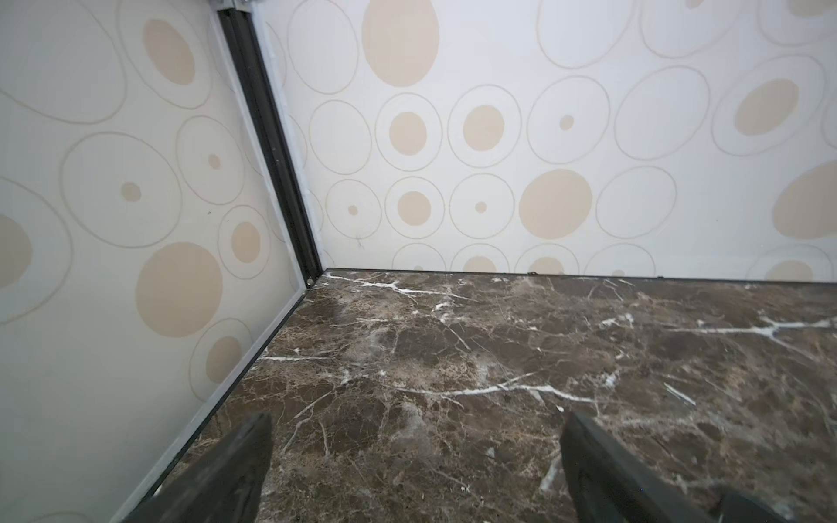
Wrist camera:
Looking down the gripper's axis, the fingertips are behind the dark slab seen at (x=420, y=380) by 178 millimetres.
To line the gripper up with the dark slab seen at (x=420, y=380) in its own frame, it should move 9 millimetres to the right and 172 millimetres down.
